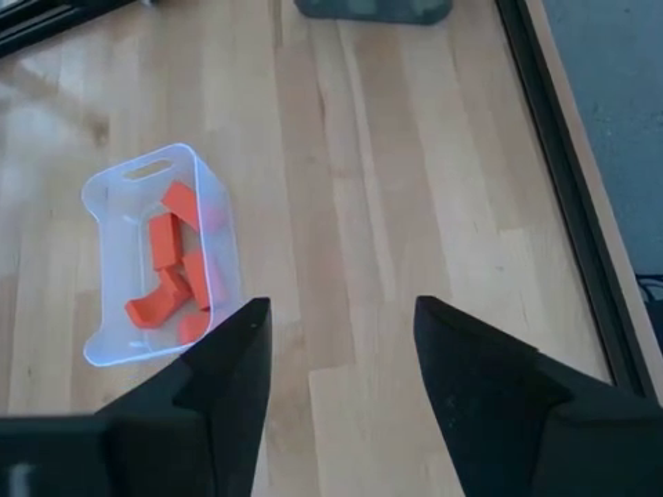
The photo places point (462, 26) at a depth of forty-six centimetres.
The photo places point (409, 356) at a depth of forty centimetres.
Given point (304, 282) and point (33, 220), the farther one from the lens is point (33, 220).
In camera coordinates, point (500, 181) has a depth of forty-one centimetres.
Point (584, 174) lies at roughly thirty-eight centimetres from the camera.
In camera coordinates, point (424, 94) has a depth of forty-six centimetres.
